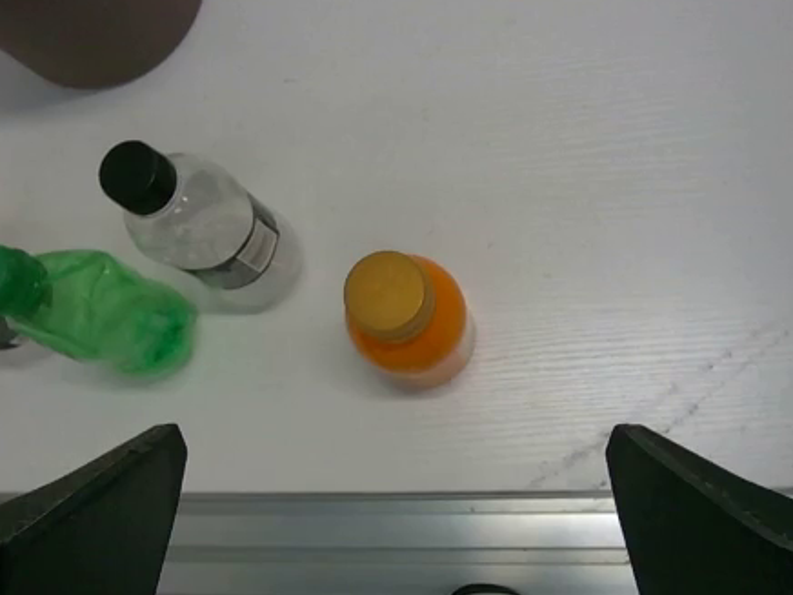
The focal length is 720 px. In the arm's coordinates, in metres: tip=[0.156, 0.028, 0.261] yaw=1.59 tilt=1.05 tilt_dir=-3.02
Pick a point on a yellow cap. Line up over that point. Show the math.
Yellow cap: pixel (386, 286)
Where the gripper would land: (488, 459)
Gap right in the picture ≈ -0.034 m
Gap up in the picture ≈ 0.074 m
Picture right, in the arm's axes = (cos(yaw), sin(yaw)) = (cos(1.59), sin(1.59)) = (-0.019, 1.000)
Picture up, in the arm's axes = (-sin(yaw), cos(yaw)) = (-1.000, -0.019)
Move = gap right · picture right + gap up · picture up = -0.034 · (-0.019, 1.000) + 0.074 · (-1.000, -0.019) = (-0.073, -0.035) m
New position = tip + move = (0.156, 0.028) + (-0.073, -0.035) = (0.083, -0.007) m
Distance to move = √((-0.073)² + (-0.035)²) = 0.081 m
Lined up before the move (within 0.02 m)? 0.081 ≥ 0.02, so no
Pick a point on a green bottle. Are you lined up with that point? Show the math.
Green bottle: pixel (75, 302)
Where the gripper would land: (488, 459)
Gap right in the picture ≈ -0.188 m
Gap up in the picture ≈ 0.076 m
Picture right, in the arm's axes = (cos(yaw), sin(yaw)) = (cos(1.59), sin(1.59)) = (-0.019, 1.000)
Picture up, in the arm's axes = (-sin(yaw), cos(yaw)) = (-1.000, -0.019)
Move = gap right · picture right + gap up · picture up = -0.188 · (-0.019, 1.000) + 0.076 · (-1.000, -0.019) = (-0.072, -0.189) m
New position = tip + move = (0.156, 0.028) + (-0.072, -0.189) = (0.084, -0.161) m
Distance to move = √((-0.072)² + (-0.189)²) = 0.202 m
Lined up (within 0.02 m)? 0.202 ≥ 0.02, so no
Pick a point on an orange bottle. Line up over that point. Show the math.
Orange bottle: pixel (406, 317)
Where the gripper would land: (488, 459)
Gap right in the picture ≈ -0.025 m
Gap up in the picture ≈ 0.059 m
Picture right, in the arm's axes = (cos(yaw), sin(yaw)) = (cos(1.59), sin(1.59)) = (-0.019, 1.000)
Picture up, in the arm's axes = (-sin(yaw), cos(yaw)) = (-1.000, -0.019)
Move = gap right · picture right + gap up · picture up = -0.025 · (-0.019, 1.000) + 0.059 · (-1.000, -0.019) = (-0.059, -0.026) m
New position = tip + move = (0.156, 0.028) + (-0.059, -0.026) = (0.097, 0.002) m
Distance to move = √((-0.059)² + (-0.026)²) = 0.064 m
Lined up before the move (within 0.02 m)? 0.064 ≥ 0.02, so no
